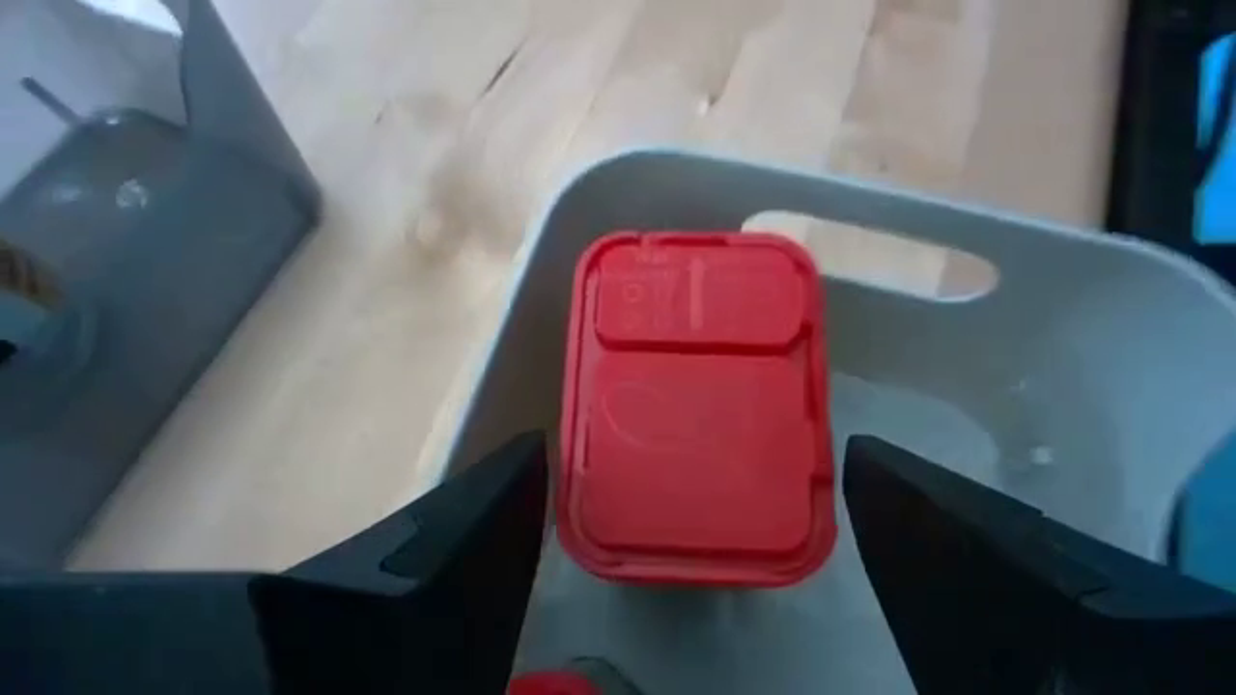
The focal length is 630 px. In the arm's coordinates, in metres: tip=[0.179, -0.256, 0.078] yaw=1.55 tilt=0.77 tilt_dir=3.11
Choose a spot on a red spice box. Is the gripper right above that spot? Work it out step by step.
Red spice box: at (696, 408)
Going straight down, the gripper lands at: (681, 463)
Error right in the picture: about 0.002 m
Error up in the picture: about 0.008 m
Picture right, in the arm's axes = (cos(yaw), sin(yaw)) = (cos(1.55), sin(1.55)) = (0.021, 1.000)
Picture up, in the arm's axes = (-sin(yaw), cos(yaw)) = (-1.000, 0.021)
Move = error right * picture right + error up * picture up = 0.002 * (0.021, 1.000) + 0.008 * (-1.000, 0.021) = (-0.008, 0.002) m
New position = tip + move = (0.179, -0.256) + (-0.008, 0.002) = (0.171, -0.254) m
Length of the move = sqrt((-0.008)^2 + 0.002^2) = 0.008 m
Lined up (within 0.02 m)? 0.008 < 0.02, so yes
